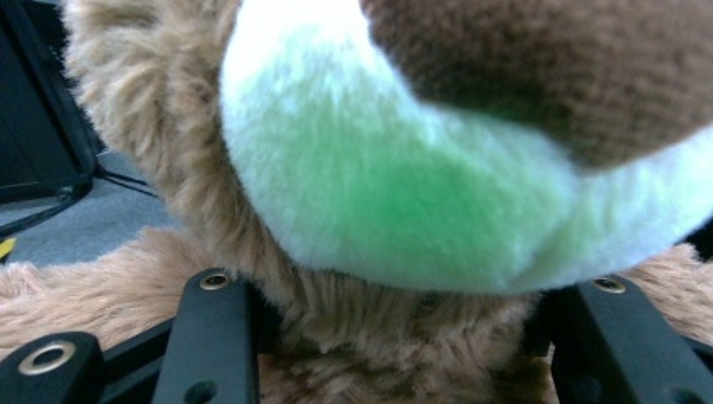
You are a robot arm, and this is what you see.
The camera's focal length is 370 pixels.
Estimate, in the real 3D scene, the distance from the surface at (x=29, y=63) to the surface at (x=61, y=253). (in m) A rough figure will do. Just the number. 0.6
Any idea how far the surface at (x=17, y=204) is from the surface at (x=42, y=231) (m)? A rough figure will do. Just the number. 0.2
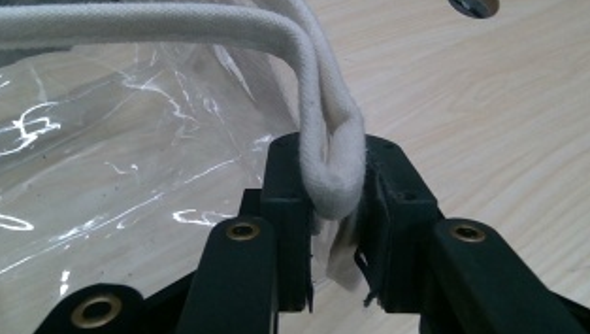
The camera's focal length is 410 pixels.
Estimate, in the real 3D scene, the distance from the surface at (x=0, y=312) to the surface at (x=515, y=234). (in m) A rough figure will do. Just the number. 0.3
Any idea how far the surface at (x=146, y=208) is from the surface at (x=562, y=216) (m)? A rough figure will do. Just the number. 0.3
